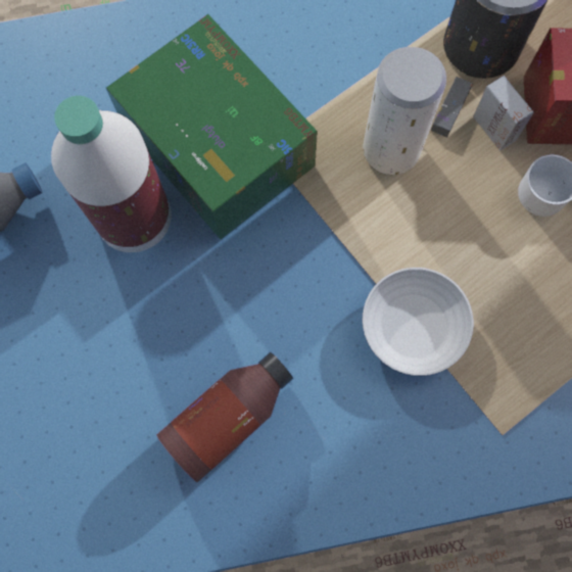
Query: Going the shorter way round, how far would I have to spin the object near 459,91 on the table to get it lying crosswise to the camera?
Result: about 64 degrees
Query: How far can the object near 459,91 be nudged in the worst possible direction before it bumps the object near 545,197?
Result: about 8 centimetres
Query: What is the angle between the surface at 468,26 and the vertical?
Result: about 0 degrees
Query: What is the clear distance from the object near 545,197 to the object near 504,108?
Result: about 3 centimetres
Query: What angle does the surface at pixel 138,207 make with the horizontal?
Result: about 90 degrees
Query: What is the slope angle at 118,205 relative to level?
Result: about 90 degrees
